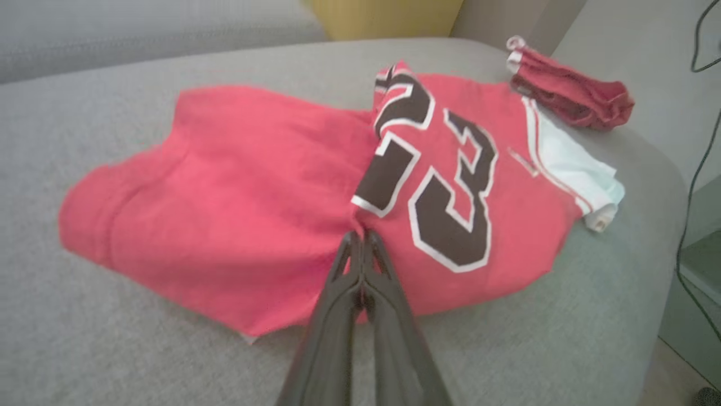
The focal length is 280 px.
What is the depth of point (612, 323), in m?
0.198
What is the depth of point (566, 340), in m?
0.176
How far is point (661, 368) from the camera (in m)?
0.197
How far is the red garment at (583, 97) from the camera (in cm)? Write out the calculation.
Physical span ≈ 16.1 cm
Endpoints: (507, 64), (629, 118)
Span in pixels = √((629 - 507)² + (118 - 64)²) = 133 px
Distance = focal length × physical span / span in pixels = 280 × 16.1 / 133 = 33.9 cm
